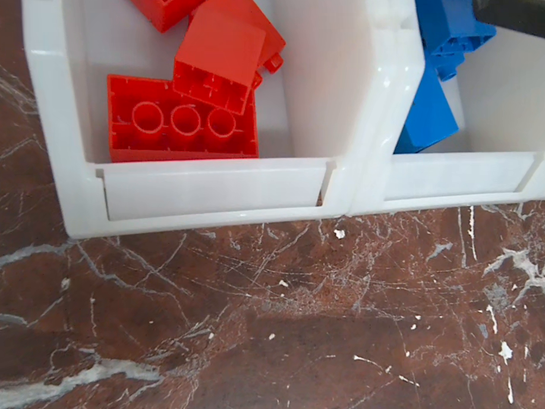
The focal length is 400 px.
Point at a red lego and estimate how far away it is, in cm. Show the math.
Pixel: (220, 51)
Edge pixels: (205, 102), (236, 19)
Span in the image = √((236 − 205)² + (102 − 19)²) = 89 px
Real span ≈ 3.9 cm
Depth = focal length × real span ÷ span in the image = 400 × 3.9 ÷ 89 = 17.5 cm
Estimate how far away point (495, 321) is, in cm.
24.3
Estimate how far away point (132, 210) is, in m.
0.152
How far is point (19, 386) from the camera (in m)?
0.164
